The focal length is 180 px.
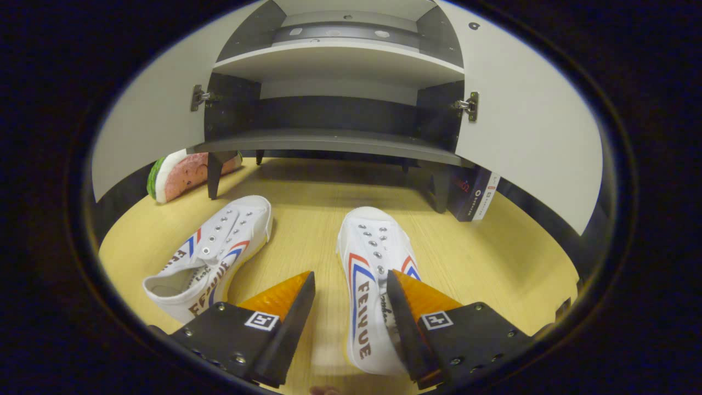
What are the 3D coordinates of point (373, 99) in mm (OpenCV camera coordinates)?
(63, -340, 430)

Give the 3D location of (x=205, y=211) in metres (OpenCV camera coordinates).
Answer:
(-0.260, 0.020, 0.231)

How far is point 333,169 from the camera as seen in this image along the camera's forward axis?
1.508 ft

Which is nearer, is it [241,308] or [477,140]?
[241,308]

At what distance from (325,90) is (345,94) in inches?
2.31

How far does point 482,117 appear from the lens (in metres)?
0.176

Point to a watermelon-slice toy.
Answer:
(178, 174)

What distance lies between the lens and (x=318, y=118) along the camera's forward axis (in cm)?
44.4

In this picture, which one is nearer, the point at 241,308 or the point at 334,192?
the point at 241,308

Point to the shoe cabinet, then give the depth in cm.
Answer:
(334,140), 23.2 cm

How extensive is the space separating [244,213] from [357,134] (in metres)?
0.260

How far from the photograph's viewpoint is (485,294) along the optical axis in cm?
14.0

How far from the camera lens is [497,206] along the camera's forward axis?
380 millimetres

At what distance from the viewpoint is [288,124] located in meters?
0.441

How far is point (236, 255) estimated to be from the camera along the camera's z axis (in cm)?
11.7

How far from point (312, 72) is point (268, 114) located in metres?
0.194

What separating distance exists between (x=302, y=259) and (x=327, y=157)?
42.9 centimetres

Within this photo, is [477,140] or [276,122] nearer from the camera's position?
[477,140]

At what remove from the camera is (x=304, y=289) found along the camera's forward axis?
11.0 cm

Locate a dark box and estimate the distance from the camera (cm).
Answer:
(471, 192), 26.2 cm
